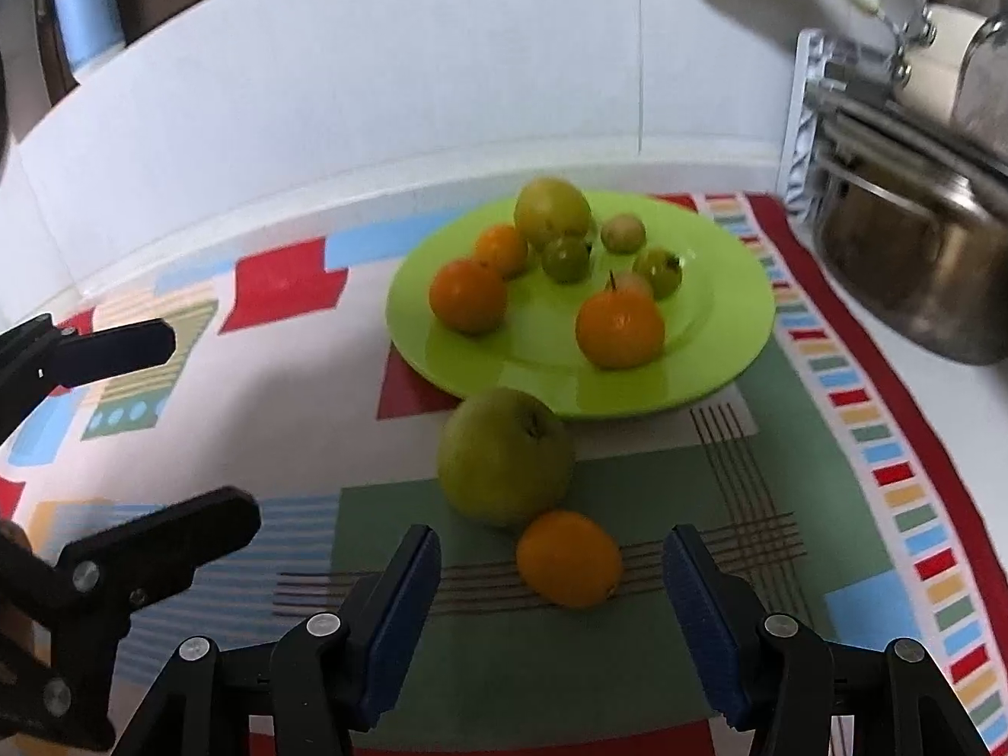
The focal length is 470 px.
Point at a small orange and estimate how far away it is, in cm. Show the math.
Pixel: (569, 559)
Endpoints: (524, 528), (613, 593)
Span in pixels = sqrt((613 - 524)**2 + (593 - 528)**2) = 110 px
Actual span ~ 3.6 cm
Depth = focal length * actual span / span in pixels = 470 * 3.6 / 110 = 15.4 cm
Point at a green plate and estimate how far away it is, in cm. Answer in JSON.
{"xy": [719, 355], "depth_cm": 21.1}
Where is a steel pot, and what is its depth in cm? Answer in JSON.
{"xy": [933, 264], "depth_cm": 19.6}
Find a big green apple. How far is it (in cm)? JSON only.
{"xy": [505, 467], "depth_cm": 14.9}
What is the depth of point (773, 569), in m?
0.16
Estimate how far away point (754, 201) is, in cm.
32.3
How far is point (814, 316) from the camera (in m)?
0.25
